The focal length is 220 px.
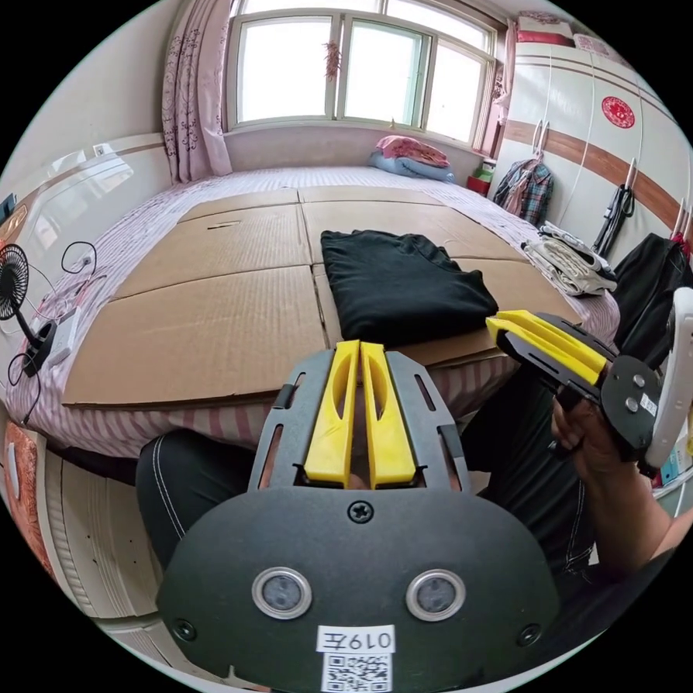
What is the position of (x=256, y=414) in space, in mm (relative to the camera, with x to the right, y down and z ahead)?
(-137, 102, 305)

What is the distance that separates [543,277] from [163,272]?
4.015 ft

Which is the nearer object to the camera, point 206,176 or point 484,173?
point 206,176

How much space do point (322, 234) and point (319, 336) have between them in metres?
0.335

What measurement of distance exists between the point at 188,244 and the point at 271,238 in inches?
11.89

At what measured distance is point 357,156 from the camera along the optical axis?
1.915 meters

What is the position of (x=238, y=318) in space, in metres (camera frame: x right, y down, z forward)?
(-0.191, -0.050, 0.357)

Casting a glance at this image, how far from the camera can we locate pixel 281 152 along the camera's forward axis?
173.3 centimetres

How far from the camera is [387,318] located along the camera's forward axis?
31.4 cm

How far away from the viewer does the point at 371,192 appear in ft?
3.288

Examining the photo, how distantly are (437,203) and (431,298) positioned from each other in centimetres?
102.7

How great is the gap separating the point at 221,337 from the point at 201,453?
0.638 ft

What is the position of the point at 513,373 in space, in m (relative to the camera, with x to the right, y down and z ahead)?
(0.392, 0.064, 0.421)

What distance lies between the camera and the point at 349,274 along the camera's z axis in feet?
1.400

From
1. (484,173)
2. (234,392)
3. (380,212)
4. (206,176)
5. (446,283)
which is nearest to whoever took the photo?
(234,392)

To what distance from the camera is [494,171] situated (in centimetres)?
190.0

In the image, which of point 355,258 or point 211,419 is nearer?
point 211,419

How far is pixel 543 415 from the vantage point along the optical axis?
12.39 inches

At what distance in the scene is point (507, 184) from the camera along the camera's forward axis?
5.414 ft

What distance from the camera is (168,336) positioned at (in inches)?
12.47

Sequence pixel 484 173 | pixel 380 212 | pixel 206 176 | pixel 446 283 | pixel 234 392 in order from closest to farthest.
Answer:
1. pixel 234 392
2. pixel 446 283
3. pixel 380 212
4. pixel 206 176
5. pixel 484 173

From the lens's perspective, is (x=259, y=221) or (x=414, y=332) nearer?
(x=414, y=332)

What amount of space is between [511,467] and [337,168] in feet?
8.154
